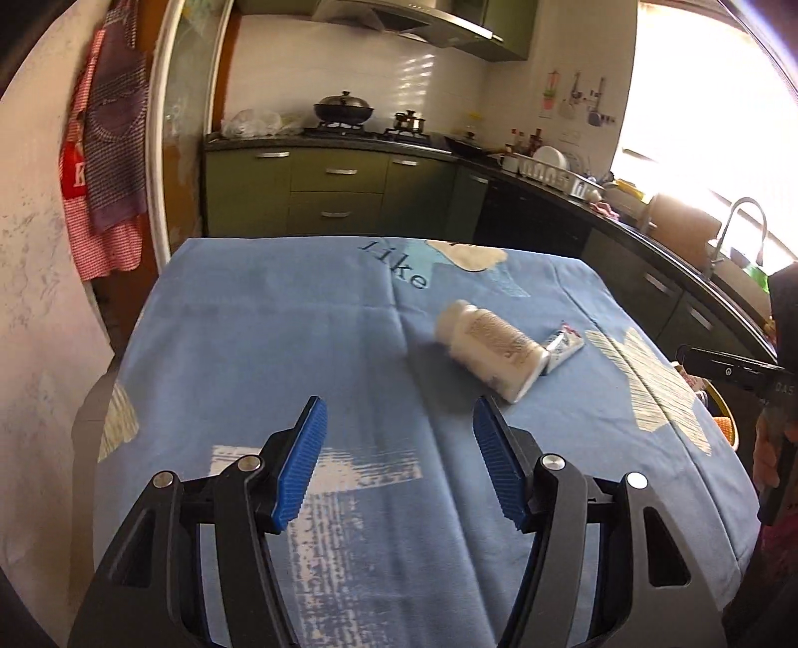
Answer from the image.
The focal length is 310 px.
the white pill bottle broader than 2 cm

Yes.

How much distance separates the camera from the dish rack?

About 117.9 cm.

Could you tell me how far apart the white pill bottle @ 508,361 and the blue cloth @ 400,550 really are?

About 13.4 cm.

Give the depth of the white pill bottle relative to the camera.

About 19.4 cm.

